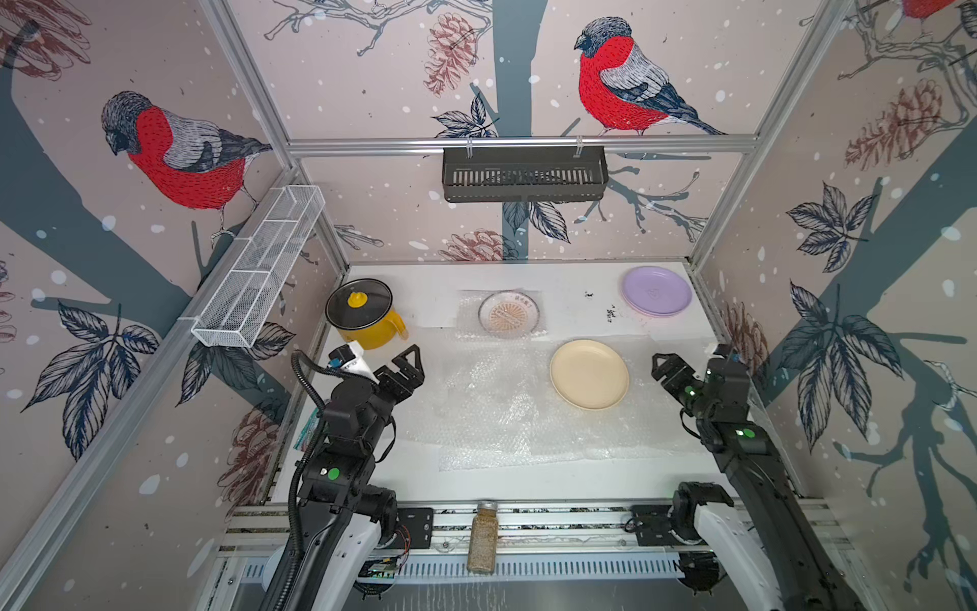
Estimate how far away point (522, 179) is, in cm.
106.2
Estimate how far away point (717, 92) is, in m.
0.874
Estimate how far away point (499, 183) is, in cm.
106.8
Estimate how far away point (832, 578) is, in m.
0.420
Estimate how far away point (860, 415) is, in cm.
67.9
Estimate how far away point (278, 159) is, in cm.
94.6
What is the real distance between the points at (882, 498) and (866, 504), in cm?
3.2
